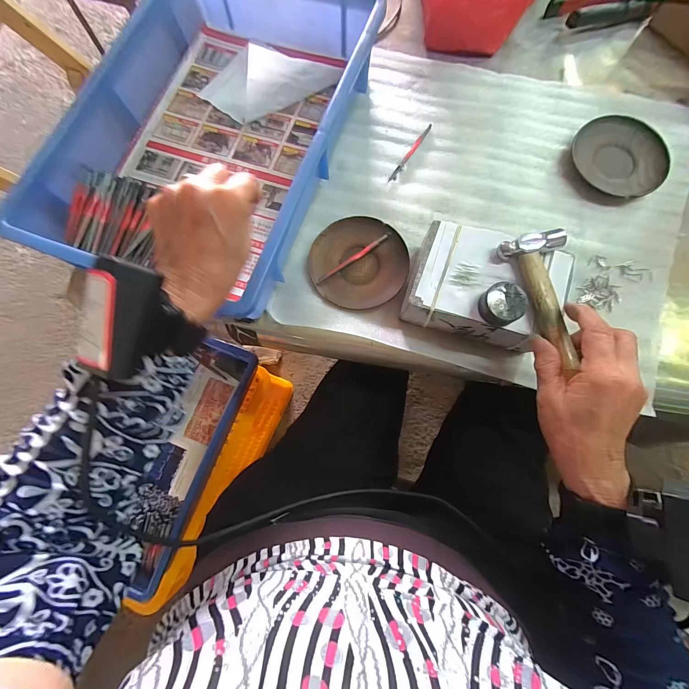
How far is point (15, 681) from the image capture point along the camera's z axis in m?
0.144

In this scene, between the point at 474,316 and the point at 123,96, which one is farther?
the point at 123,96

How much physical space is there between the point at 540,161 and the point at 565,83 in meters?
0.134

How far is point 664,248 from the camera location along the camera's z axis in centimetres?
38.4

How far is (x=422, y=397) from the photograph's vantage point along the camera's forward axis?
0.892 m

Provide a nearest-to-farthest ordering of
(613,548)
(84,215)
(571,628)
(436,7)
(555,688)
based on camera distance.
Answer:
(555,688) < (613,548) < (571,628) < (84,215) < (436,7)

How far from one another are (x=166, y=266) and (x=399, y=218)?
0.274 meters

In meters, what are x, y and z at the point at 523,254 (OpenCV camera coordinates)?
(0.173, -0.087, 0.305)

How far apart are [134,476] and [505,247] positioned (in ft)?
1.248

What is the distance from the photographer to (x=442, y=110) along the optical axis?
0.431 m

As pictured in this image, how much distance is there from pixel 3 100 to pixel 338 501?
1.746 meters

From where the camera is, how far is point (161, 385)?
0.756 feet

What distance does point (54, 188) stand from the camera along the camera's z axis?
34.9 centimetres

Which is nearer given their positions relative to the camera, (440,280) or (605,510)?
(605,510)

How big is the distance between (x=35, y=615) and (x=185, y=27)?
0.643 meters

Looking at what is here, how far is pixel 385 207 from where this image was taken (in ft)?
1.291

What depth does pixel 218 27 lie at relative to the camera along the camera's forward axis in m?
0.462

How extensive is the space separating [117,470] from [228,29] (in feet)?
1.981

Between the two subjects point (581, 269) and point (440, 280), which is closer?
point (440, 280)

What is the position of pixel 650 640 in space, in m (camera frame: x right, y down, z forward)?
(0.217, 0.210, 0.225)

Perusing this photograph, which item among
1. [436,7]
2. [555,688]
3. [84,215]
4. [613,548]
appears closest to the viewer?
[555,688]

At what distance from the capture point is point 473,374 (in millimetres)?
372

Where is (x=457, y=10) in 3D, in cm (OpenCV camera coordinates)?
(15.0, -44.4, 42.1)
